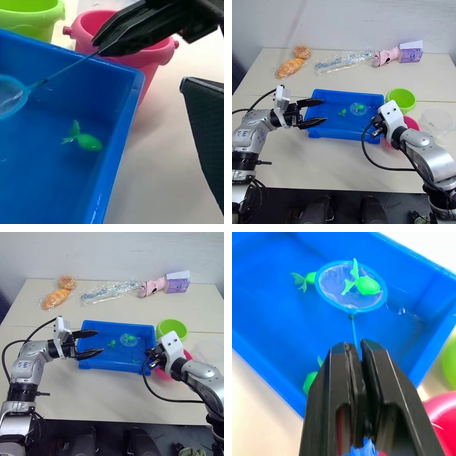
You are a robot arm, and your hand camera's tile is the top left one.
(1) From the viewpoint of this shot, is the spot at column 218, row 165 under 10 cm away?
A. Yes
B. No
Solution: A
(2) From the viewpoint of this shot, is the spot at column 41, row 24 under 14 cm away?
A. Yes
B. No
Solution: B
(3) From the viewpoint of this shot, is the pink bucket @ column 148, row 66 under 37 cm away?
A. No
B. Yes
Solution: B
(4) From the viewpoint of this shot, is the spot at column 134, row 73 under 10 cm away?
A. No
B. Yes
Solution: A
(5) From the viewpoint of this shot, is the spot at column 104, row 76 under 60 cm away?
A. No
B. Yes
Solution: B
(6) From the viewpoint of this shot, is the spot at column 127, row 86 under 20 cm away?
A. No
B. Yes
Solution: A
